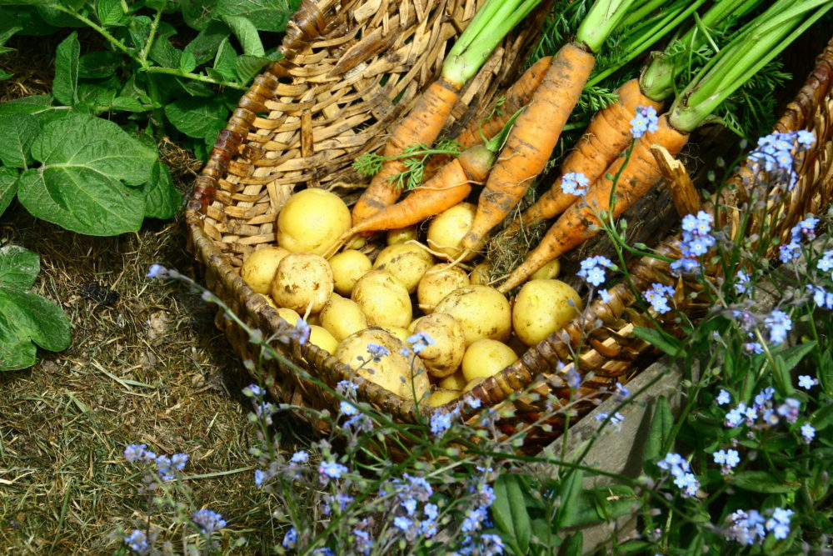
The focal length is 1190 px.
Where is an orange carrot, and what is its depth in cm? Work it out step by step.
Location: (531, 140)
Endpoints: (469, 248), (582, 48)
Apparent size = sqrt((582 - 469)**2 + (248 - 48)**2) = 230 px
Actual size ~ 17.7 cm
Distance = focal length * actual size / apparent size = 1190 * 17.7 / 230 = 91.6 cm
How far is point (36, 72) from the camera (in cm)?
99.7
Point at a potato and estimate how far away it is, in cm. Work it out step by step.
Location: (386, 364)
Endpoints: (343, 339), (427, 388)
Apparent size = sqrt((427 - 343)**2 + (388 - 339)**2) = 97 px
Actual size ~ 6.7 cm
Distance = focal length * actual size / apparent size = 1190 * 6.7 / 97 = 82.2 cm
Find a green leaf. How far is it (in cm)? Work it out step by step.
Location: (87, 176)
Endpoints: (24, 172), (142, 192)
Apparent size = sqrt((142 - 24)**2 + (192 - 172)**2) = 120 px
Actual size ~ 9.1 cm
Distance = focal length * actual size / apparent size = 1190 * 9.1 / 120 = 90.2 cm
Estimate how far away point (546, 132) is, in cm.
91.5
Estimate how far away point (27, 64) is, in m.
1.00
